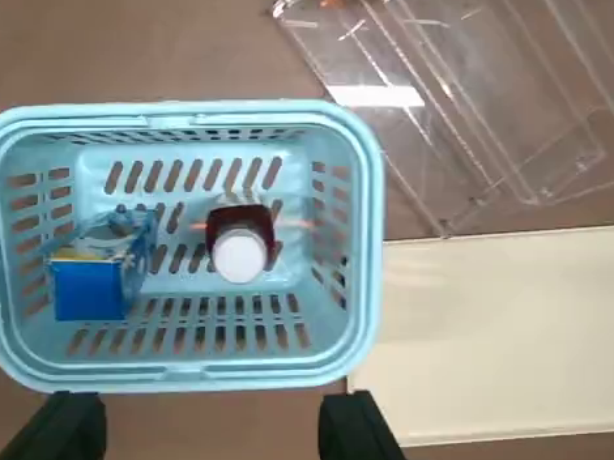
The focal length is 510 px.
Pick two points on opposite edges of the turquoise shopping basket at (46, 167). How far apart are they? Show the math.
True span ~ 23.1 cm
Edge pixels: (172, 102), (178, 389)
Span in the image = sqrt((178 - 172)**2 + (389 - 102)**2) = 287 px
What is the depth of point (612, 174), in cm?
57.0
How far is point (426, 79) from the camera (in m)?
0.544
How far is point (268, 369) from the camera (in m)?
0.427
